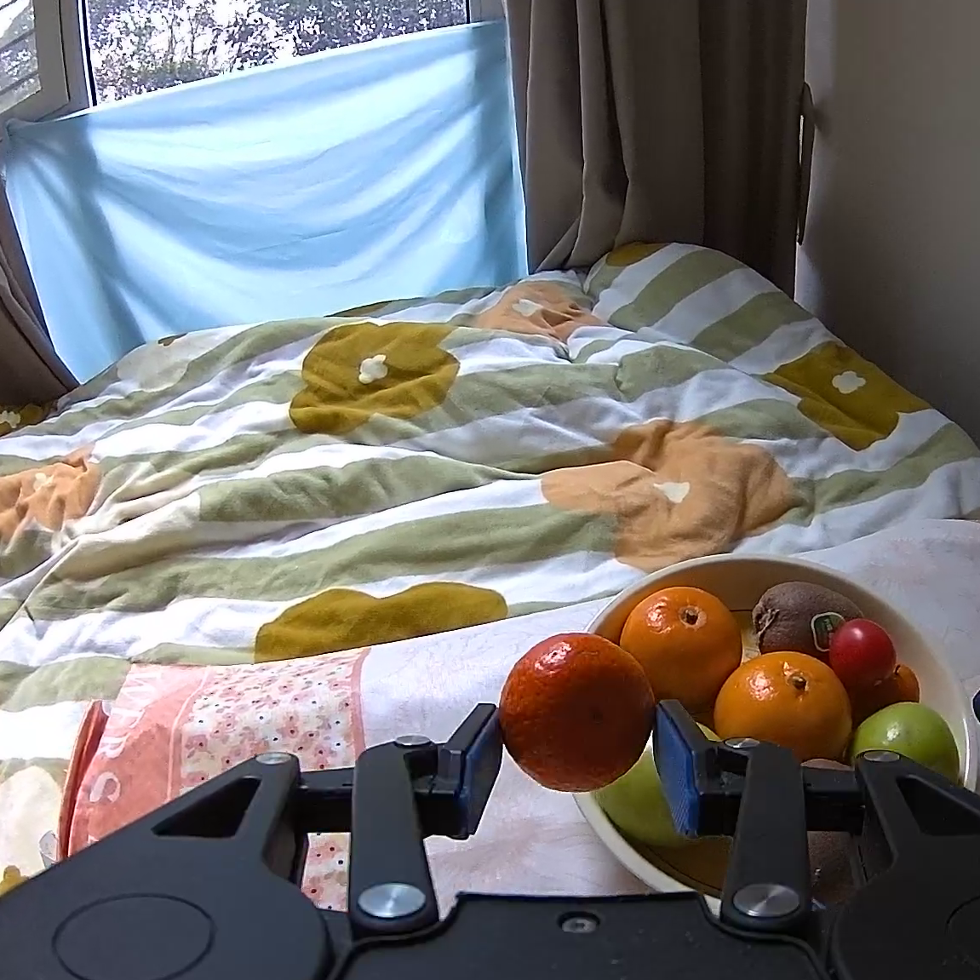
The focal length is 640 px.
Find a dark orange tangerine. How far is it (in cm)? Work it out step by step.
Pixel: (577, 710)
Endpoints: (540, 784), (611, 642)
Apparent span = sqrt((611 - 540)^2 + (784 - 642)^2) = 159 px
True span ≈ 3.7 cm
Distance from the camera = focal length * true span / apparent span = 640 * 3.7 / 159 = 14.9 cm
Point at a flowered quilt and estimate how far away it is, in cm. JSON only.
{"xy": [419, 477], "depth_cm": 72.5}
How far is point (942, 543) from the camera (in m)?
0.389
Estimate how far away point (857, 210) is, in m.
1.026
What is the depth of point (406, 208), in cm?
118.2
